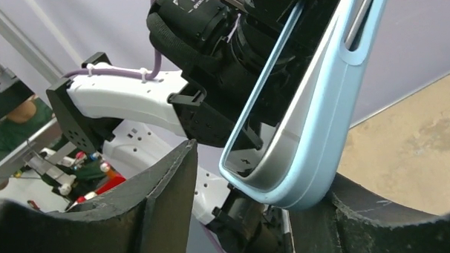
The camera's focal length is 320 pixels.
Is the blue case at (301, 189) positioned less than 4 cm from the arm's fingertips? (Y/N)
N
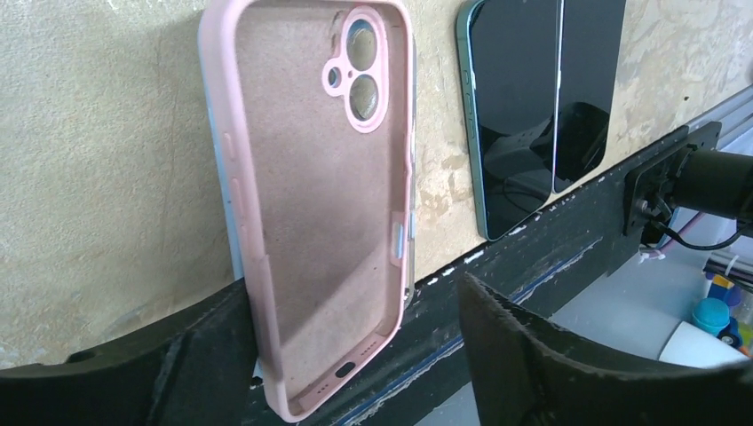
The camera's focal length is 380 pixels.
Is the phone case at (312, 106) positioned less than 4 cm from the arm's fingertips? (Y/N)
N
